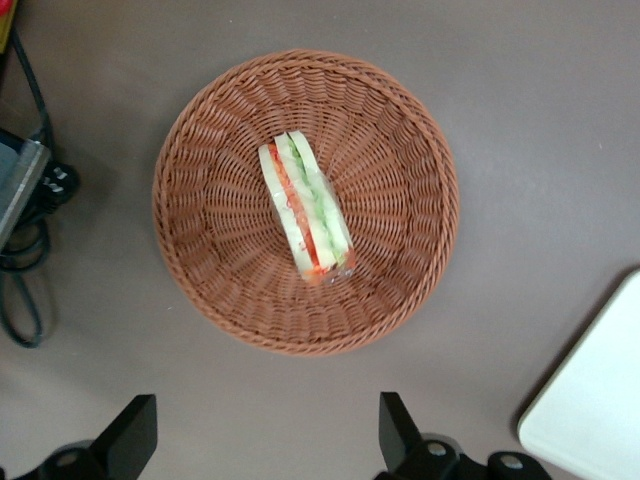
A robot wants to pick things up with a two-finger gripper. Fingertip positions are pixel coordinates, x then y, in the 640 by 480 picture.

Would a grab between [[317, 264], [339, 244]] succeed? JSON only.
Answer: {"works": false, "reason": "too_narrow"}

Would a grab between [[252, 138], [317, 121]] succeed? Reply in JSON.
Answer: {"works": false, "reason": "off_balance"}

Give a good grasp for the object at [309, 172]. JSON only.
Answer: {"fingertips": [[269, 242], [358, 208]]}

